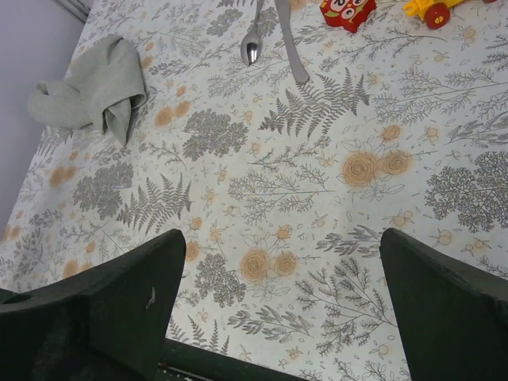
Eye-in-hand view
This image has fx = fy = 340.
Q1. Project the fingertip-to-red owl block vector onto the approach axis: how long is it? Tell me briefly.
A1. Around 40.0 cm forward.

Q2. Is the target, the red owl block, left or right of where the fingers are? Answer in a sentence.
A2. The answer is right.

